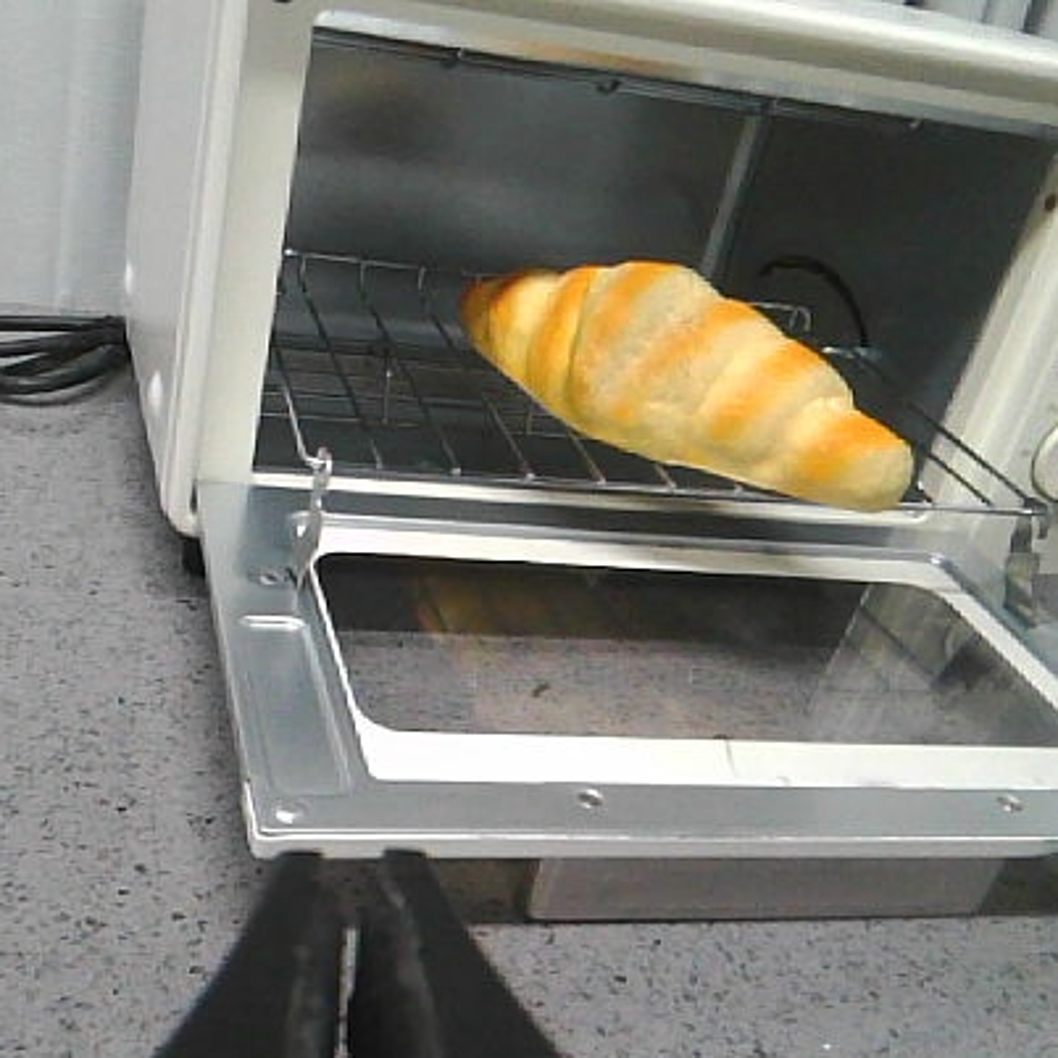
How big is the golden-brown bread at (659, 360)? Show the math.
Real size ≈ 15.3 cm
Edges: (466, 291), (909, 449)
Size in pixels = √((909 − 466)² + (449 − 291)²) = 470 px
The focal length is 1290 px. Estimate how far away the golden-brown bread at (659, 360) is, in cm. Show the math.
Distance from the camera = focal length × real size ÷ size in pixels = 1290 × 15.3 ÷ 470 = 42.0 cm
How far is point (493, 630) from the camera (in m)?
0.44
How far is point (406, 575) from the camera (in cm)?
46.2
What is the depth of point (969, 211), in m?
0.47
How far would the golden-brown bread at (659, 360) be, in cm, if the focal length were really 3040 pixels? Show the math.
Distance from the camera = focal length × real size ÷ size in pixels = 3040 × 15.3 ÷ 470 = 99.0 cm
